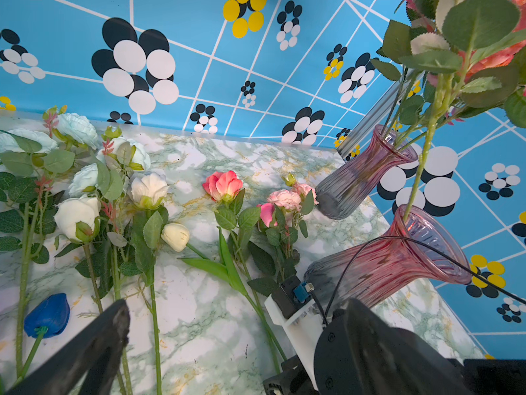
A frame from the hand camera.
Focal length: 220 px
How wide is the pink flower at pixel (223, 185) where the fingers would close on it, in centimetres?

From the image, the width of the pink flower at pixel (223, 185) is estimated at 6.3 centimetres.

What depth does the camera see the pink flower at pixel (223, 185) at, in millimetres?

Along the camera's viewing axis, the pink flower at pixel (223, 185) is 425 millimetres out.

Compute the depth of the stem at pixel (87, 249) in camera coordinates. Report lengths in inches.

Measured from the camera, the stem at pixel (87, 249) is 11.9 inches away.

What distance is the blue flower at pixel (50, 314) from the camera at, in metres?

The camera is separated from the blue flower at pixel (50, 314) by 0.241 metres.

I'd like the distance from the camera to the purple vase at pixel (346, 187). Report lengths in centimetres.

The purple vase at pixel (346, 187) lies at roughly 51.6 centimetres from the camera.

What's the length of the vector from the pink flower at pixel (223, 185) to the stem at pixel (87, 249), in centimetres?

The real-world distance between the pink flower at pixel (223, 185) and the stem at pixel (87, 249) is approximately 23.4 centimetres.

